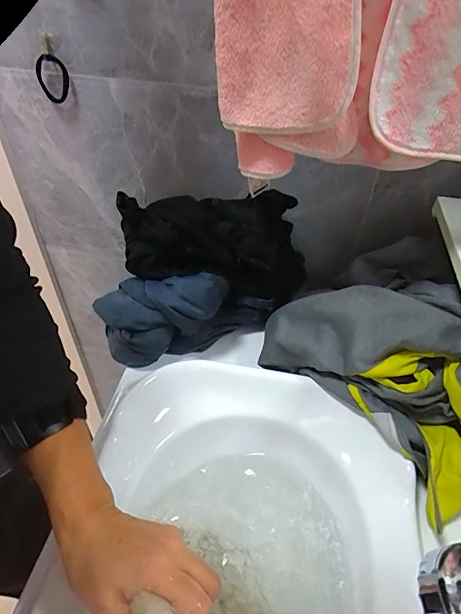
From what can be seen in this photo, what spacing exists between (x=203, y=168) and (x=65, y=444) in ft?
1.34

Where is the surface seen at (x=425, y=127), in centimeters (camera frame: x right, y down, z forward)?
(16.2, -14.9, 32.9)

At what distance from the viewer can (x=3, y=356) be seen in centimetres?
33.7

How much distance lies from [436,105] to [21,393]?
1.372 ft

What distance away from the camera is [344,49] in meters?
0.29

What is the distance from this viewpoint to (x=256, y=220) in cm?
52.3

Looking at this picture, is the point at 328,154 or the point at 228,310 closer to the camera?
the point at 328,154

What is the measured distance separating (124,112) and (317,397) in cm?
46.0

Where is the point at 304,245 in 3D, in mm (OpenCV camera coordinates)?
(124, -103, 663)

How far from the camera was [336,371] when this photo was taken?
474 mm

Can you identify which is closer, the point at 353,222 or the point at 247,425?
the point at 247,425

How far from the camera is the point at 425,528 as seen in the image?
417 millimetres

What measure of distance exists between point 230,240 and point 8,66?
36.5 cm

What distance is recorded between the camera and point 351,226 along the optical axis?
25.04 inches

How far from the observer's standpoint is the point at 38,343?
1.184ft

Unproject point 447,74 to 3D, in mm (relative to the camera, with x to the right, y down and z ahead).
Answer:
(164, -176, 301)

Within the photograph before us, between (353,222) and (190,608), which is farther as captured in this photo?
(353,222)

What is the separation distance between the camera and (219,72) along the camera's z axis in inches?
13.92

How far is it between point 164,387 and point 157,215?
0.22 meters

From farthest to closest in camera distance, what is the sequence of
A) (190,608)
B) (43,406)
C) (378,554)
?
1. (378,554)
2. (43,406)
3. (190,608)

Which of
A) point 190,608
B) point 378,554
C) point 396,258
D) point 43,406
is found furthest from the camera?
point 396,258

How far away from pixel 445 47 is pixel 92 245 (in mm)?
592

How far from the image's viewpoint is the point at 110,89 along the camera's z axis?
20.45 inches
